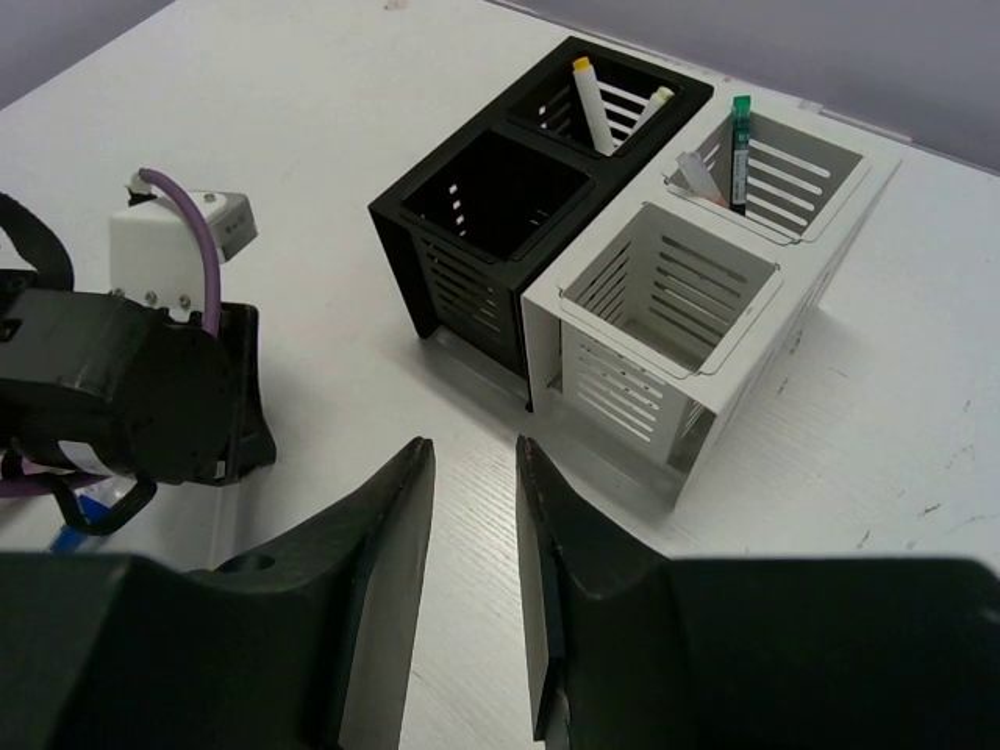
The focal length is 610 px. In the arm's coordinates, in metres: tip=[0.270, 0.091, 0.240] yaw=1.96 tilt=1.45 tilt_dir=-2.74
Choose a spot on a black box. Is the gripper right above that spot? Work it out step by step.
Black box: at (477, 219)
Where the gripper would land: (530, 629)
Error right in the picture ≈ -0.026 m
Error up in the picture ≈ 0.239 m
Picture right, in the arm's axes = (cos(yaw), sin(yaw)) = (cos(1.96), sin(1.96)) = (-0.379, 0.925)
Picture up, in the arm's axes = (-sin(yaw), cos(yaw)) = (-0.925, -0.379)
Move = error right × picture right + error up × picture up = -0.026 × (-0.379, 0.925) + 0.239 × (-0.925, -0.379) = (-0.211, -0.115) m
Target = tip + move = (0.270, 0.091) + (-0.211, -0.115) = (0.059, -0.024) m
Length of the move = √((-0.211)² + (-0.115)²) = 0.240 m
Lined up (within 0.02 m)? 0.240 ≥ 0.02, so no
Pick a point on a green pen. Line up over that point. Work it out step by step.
Green pen: at (741, 105)
Where the gripper would land: (530, 629)
Error right in the picture ≈ 0.131 m
Error up in the picture ≈ 0.249 m
Picture right, in the arm's axes = (cos(yaw), sin(yaw)) = (cos(1.96), sin(1.96)) = (-0.379, 0.925)
Picture up, in the arm's axes = (-sin(yaw), cos(yaw)) = (-0.925, -0.379)
Move = error right × picture right + error up × picture up = 0.131 × (-0.379, 0.925) + 0.249 × (-0.925, -0.379) = (-0.280, 0.027) m
Target = tip + move = (0.270, 0.091) + (-0.280, 0.027) = (-0.010, 0.118) m
Length of the move = √((-0.280)² + 0.027²) = 0.281 m
Lined up before moving (within 0.02 m)? 0.281 ≥ 0.02, so no
